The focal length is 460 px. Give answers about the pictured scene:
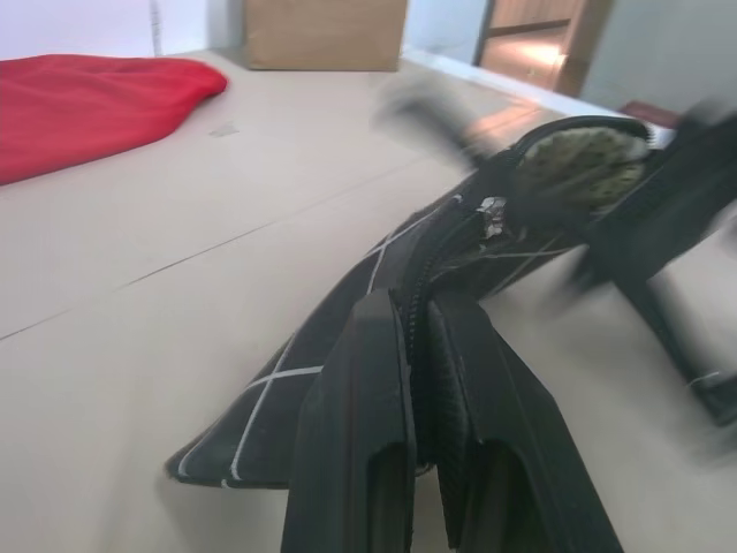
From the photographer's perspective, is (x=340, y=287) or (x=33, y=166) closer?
(x=340, y=287)

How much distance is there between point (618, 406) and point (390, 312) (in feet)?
0.616

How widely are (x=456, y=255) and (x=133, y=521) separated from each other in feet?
0.477

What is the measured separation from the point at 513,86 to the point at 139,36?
1.667 feet

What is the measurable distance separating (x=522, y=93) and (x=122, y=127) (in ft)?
1.718

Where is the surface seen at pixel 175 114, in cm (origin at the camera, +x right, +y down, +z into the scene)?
(-17.8, -15.1, 41.3)

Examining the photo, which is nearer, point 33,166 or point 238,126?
point 33,166

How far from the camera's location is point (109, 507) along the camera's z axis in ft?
0.515

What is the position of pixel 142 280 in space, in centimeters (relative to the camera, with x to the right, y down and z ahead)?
(-12.9, 0.1, 25.6)

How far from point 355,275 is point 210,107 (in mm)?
444

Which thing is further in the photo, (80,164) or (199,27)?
(199,27)

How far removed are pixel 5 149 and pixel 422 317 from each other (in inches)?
14.19

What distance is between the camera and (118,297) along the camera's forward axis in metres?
0.243

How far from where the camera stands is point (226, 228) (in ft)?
0.999

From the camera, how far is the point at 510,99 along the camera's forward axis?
62.5 cm

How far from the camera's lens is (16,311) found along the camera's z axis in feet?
0.747

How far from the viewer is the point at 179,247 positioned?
283 millimetres

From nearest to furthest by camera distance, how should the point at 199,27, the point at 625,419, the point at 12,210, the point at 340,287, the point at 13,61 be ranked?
1. the point at 340,287
2. the point at 625,419
3. the point at 12,210
4. the point at 13,61
5. the point at 199,27

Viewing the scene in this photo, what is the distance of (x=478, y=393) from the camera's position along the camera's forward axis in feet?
0.206

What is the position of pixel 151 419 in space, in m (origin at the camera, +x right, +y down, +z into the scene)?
(-0.090, 0.059, 0.186)

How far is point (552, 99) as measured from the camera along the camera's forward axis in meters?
0.641

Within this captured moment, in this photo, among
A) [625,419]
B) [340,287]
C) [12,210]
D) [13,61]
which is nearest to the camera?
[340,287]

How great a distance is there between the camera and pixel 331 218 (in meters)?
0.329
